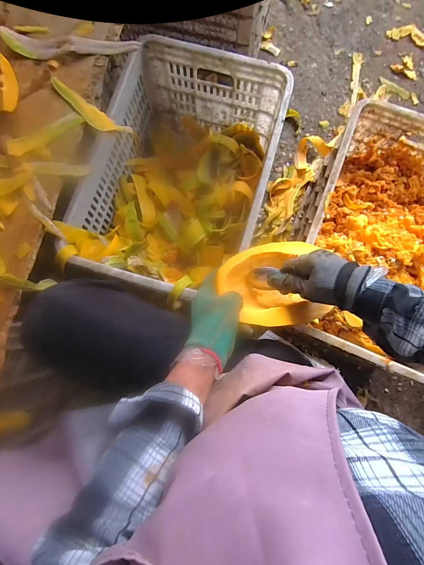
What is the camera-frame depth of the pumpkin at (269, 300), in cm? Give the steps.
Edge pixels: (217, 274), (332, 307)
Actual span across the view ≈ 18.9 cm
Apparent span = √((332 − 217)² + (307 − 274)²) = 120 px
Focal length ≈ 280 px
Depth = focal length × actual span / apparent span = 280 × 18.9 / 120 = 44.1 cm
